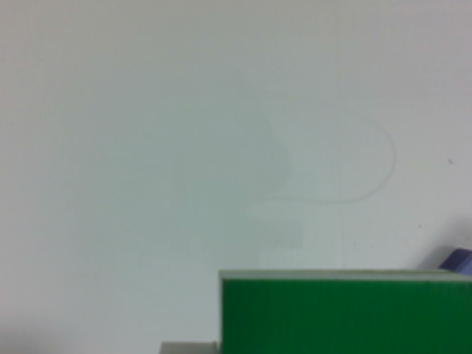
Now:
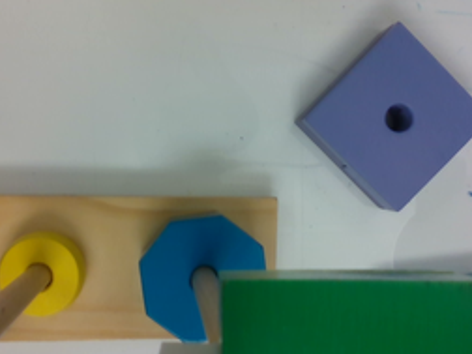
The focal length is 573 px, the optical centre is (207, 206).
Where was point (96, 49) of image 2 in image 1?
[189, 271]
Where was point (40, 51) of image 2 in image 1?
[138, 275]
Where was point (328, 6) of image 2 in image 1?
[405, 226]
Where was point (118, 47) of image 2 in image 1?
[209, 269]
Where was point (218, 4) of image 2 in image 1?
[301, 227]
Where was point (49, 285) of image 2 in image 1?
out of view
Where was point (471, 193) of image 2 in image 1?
out of view
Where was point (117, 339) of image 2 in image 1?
out of view
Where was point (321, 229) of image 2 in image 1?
out of view
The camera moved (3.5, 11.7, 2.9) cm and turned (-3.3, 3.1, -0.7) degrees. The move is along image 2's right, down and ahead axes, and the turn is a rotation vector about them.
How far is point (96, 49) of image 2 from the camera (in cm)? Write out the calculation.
Match in image 1: (189, 271)
Lens distortion: small
Corrected for the turn = (189, 271) rotated by (3.3, -3.1, 0.7) degrees = (157, 237)
Shift in y = 237 - 49 = 188 px
Pixels from centre = 237 - 206 = 31 px
Depth = (focal length * move down - pixels from centre * move ahead) / shift = (573 * 11.7 - 31 * 2.9) / 188 = (6704.1 - 89.9) / 188 = 6614.2 / 188 = 35.2 cm
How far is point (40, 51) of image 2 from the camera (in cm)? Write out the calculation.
Match in image 1: (138, 275)
Lens distortion: small
Corrected for the turn = (138, 275) rotated by (3.3, -3.1, 0.7) degrees = (106, 241)
Shift in y = 241 - 51 = 190 px
Pixels from centre = 241 - 206 = 35 px
Depth = (focal length * move down - pixels from centre * move ahead) / shift = (573 * 11.7 - 35 * 2.9) / 190 = (6704.1 - 101.5) / 190 = 6602.6 / 190 = 34.8 cm
